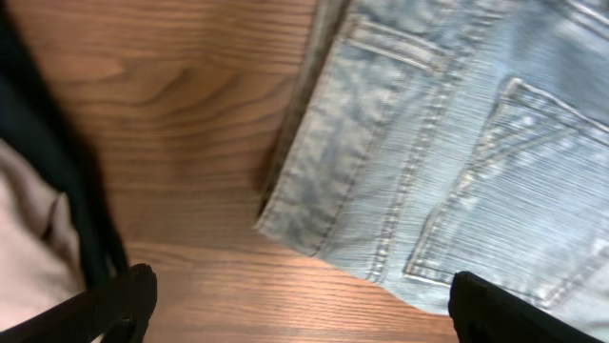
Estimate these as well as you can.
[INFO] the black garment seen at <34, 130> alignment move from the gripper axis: left: 14.3 centimetres and up: 2.1 centimetres
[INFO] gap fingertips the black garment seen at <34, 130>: 16.8 centimetres
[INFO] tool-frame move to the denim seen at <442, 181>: right: 9.6 centimetres, down: 2.8 centimetres and forward: 12.0 centimetres
